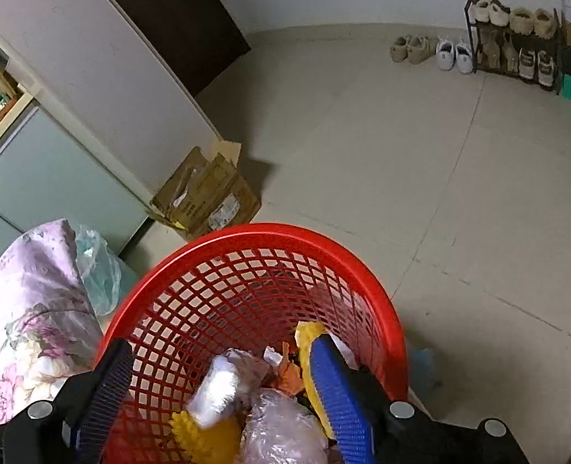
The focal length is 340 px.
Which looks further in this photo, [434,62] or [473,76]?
[434,62]

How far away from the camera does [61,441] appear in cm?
5.6

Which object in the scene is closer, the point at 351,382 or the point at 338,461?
the point at 351,382

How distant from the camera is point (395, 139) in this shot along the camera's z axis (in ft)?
3.809

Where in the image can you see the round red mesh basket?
[168, 276]

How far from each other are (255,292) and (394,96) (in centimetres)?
128.8

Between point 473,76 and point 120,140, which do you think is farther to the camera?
point 473,76

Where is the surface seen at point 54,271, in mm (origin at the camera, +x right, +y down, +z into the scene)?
(-274, 45, 342)

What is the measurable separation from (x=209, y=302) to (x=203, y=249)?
0.050 m

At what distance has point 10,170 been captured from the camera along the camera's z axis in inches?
33.96

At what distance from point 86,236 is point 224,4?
5.912 feet

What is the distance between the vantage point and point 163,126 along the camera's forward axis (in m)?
1.001

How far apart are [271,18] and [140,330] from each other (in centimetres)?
219.6

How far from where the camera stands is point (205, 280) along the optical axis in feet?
0.828

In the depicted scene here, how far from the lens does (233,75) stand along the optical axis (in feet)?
6.429

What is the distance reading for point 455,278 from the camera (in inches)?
31.94

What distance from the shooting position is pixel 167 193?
1.073 m

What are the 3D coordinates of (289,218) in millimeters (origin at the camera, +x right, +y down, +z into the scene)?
(12, -45, 1137)
